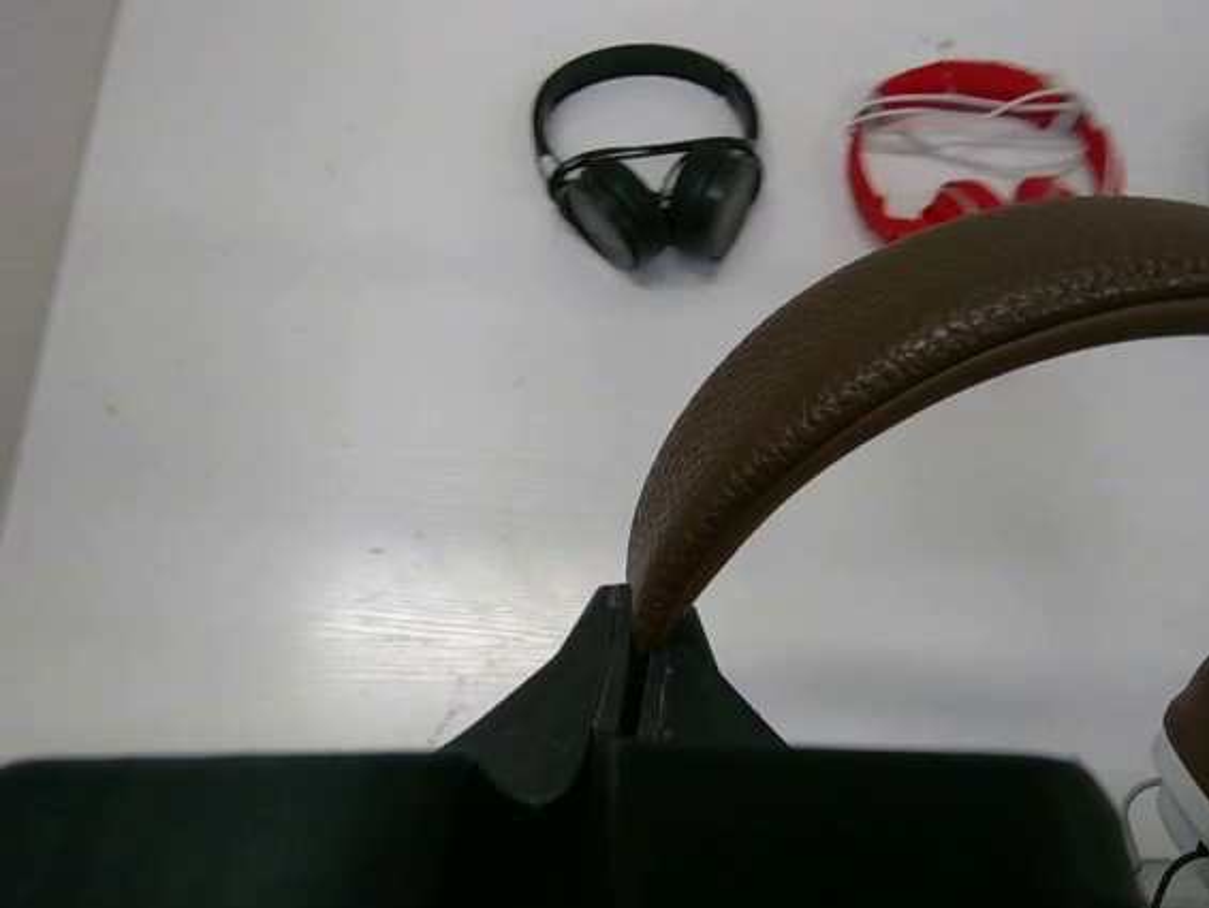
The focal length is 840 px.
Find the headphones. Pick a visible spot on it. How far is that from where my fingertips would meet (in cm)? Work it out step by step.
Where the fingertips would meet: pixel (649, 614), depth ≈ 14.9 cm
Headphones: pixel (624, 218), depth ≈ 48.1 cm
Forward = object depth - fingertip depth = 48.1 - 14.9 = 33.2 cm
Right of the fingertips ≈ -2.8 cm
Down from the fingertips ≈ -19.0 cm
Distance = √(forward² + right² + down²) = √(33.2² + (-2.8)² + (-19.0)²) = 38.4 cm
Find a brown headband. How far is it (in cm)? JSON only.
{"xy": [994, 293], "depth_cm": 9.5}
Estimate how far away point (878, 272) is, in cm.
10.5
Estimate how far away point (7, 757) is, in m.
0.446
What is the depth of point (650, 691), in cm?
10.0
